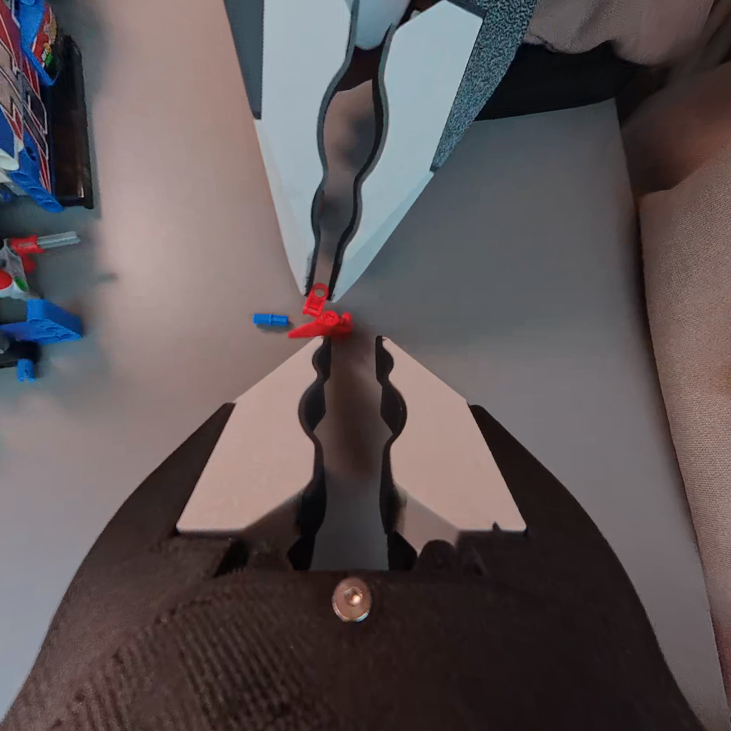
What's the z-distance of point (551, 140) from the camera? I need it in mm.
217 mm.
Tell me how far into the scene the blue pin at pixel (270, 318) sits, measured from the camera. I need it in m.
0.152 m.
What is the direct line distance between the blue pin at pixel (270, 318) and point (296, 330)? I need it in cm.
1.3 cm.
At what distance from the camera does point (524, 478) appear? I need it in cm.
7.5 cm.
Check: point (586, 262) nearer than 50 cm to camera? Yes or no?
Yes.
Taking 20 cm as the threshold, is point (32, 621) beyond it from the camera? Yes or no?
No.
